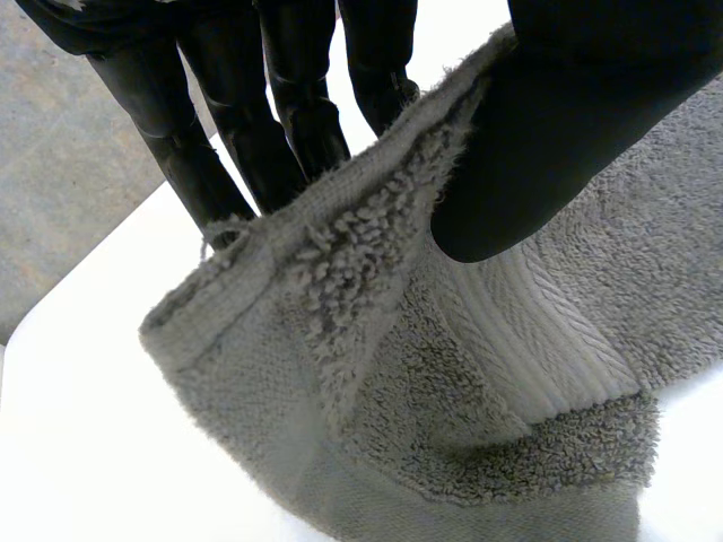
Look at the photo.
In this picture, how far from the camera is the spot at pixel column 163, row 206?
0.50 m
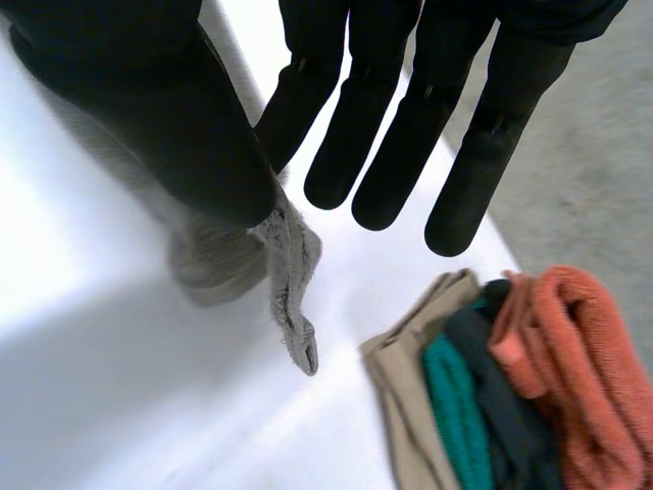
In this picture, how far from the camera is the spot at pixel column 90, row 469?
0.21 m
